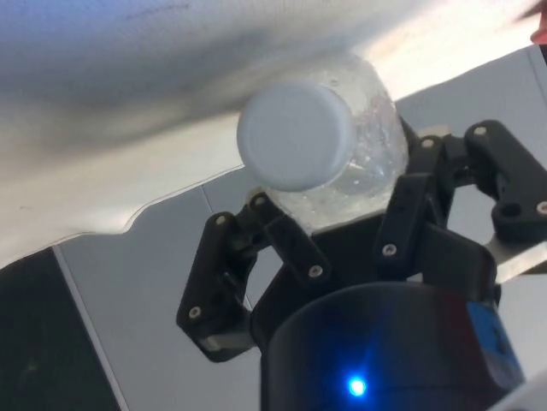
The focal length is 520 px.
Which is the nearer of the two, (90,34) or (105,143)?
(90,34)

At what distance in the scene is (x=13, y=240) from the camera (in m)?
0.420

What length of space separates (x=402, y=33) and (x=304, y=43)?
0.071m

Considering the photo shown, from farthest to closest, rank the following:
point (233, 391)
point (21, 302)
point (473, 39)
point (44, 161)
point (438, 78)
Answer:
point (233, 391) > point (21, 302) > point (438, 78) > point (473, 39) > point (44, 161)

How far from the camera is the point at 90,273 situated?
124.1 cm

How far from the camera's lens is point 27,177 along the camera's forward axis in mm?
207

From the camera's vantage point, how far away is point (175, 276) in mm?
1220

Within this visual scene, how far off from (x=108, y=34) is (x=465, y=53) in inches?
13.63

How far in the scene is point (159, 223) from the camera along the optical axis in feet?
3.960

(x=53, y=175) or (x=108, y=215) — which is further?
(x=108, y=215)

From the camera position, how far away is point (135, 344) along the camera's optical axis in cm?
124.9

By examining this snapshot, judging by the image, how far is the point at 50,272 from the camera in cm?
119.8

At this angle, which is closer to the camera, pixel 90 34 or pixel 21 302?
pixel 90 34

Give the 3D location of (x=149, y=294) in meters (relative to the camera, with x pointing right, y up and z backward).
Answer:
(-0.298, -0.188, -1.233)

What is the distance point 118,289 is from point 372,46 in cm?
112.7

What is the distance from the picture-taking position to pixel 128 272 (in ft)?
4.042

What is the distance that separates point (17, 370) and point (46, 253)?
276mm

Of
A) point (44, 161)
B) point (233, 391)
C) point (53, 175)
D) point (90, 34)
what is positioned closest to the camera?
point (90, 34)

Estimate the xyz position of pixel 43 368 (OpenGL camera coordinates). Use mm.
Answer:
(-482, -319, -1090)

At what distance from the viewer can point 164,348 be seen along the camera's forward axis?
4.080 ft

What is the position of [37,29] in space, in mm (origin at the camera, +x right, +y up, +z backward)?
(-41, 32, -90)

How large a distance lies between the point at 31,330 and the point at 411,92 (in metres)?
0.928

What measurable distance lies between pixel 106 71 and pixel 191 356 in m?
1.187
